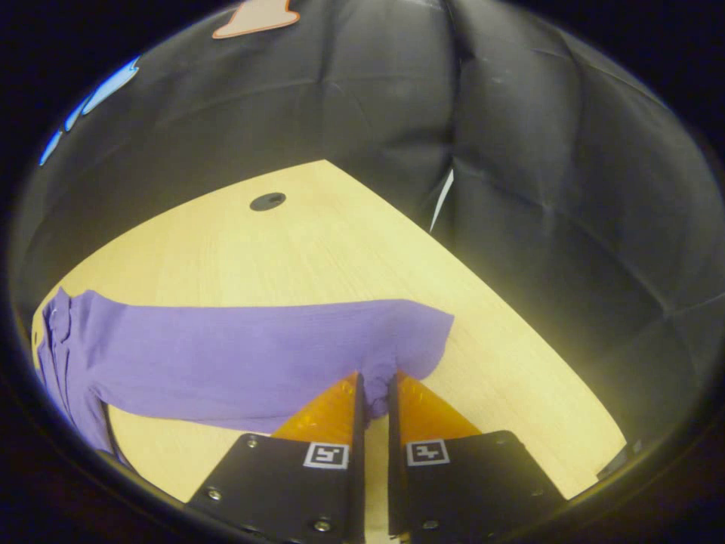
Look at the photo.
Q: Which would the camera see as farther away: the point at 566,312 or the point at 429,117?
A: the point at 429,117
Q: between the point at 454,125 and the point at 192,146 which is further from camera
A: the point at 454,125
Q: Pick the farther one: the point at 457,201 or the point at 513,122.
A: the point at 457,201
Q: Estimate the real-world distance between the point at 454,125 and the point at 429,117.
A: ~53 millimeters
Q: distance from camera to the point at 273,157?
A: ~409 millimeters
